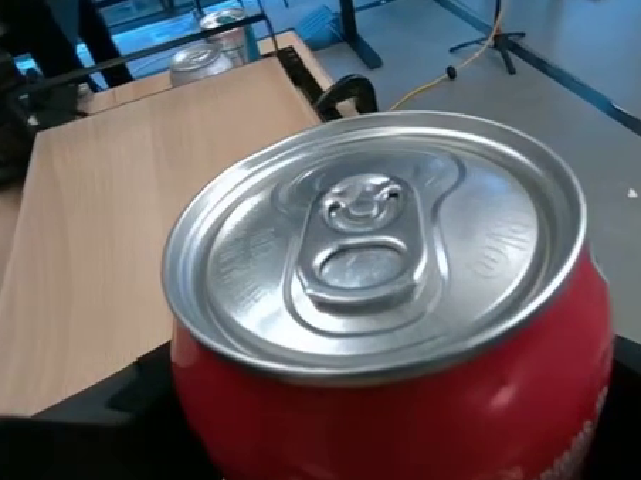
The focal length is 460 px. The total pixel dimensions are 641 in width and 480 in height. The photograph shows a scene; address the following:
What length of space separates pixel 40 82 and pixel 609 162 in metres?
1.66

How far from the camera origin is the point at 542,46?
2140mm

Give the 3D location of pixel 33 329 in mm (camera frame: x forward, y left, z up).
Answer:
(228, 136, -43)

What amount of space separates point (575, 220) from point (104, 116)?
367mm

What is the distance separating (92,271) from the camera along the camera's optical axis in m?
0.25

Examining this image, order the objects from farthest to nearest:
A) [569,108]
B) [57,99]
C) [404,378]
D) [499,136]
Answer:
[569,108]
[57,99]
[499,136]
[404,378]

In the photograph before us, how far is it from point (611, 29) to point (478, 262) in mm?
2691

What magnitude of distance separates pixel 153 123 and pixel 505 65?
2.14 meters

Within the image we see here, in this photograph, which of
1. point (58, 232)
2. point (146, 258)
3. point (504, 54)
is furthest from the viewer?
point (504, 54)

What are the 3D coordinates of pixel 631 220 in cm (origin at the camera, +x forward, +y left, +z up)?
(136.7, -98.1, 6.3)

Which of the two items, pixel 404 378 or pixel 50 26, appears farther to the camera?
pixel 50 26

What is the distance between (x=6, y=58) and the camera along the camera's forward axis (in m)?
0.54

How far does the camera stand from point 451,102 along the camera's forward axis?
198.8cm

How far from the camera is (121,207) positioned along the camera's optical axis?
0.28m

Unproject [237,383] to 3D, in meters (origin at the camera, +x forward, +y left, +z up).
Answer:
(0.059, 0.010, -0.018)

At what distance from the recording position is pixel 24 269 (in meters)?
0.26

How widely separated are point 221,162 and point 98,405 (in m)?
0.24

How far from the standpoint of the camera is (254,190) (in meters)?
0.09

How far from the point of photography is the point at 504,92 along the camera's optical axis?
1.95m

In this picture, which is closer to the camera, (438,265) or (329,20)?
(438,265)

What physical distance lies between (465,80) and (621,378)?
224.3 cm

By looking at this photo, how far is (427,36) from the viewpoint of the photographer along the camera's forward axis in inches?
95.73

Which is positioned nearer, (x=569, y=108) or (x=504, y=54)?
(x=569, y=108)
